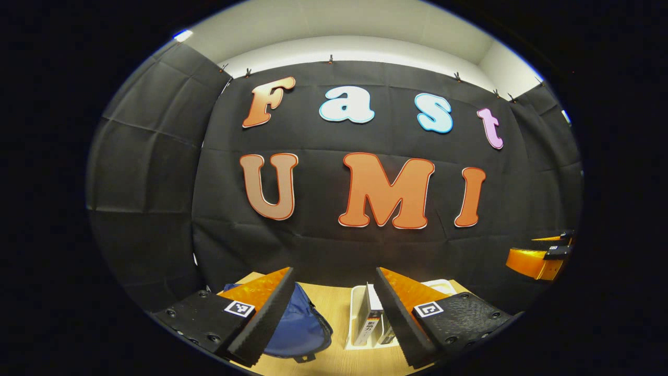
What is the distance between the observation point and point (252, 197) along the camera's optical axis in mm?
730

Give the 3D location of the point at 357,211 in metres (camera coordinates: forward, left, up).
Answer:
(0.684, -0.100, -0.097)

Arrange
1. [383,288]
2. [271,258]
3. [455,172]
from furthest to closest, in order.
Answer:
[271,258] → [455,172] → [383,288]

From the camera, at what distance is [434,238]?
2.179 ft

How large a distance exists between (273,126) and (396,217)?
75.8 centimetres

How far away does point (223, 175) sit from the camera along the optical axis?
2.399ft

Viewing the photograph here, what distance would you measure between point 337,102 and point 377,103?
7.70 inches

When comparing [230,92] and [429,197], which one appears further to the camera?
[230,92]

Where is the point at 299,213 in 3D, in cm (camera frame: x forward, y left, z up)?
(71.7, 14.9, -11.3)

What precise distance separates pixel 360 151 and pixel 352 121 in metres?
0.168

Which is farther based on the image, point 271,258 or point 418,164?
point 271,258

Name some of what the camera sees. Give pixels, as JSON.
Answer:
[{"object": "blue schoolbag", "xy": [300, 326]}, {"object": "white bookshelf", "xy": [354, 310]}]

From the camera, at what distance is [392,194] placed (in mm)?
666

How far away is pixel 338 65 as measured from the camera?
733 millimetres

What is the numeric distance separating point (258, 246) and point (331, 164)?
0.597m

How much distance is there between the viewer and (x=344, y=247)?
70.8 centimetres

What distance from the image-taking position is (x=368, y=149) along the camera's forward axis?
0.682m

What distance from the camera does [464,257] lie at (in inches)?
25.81
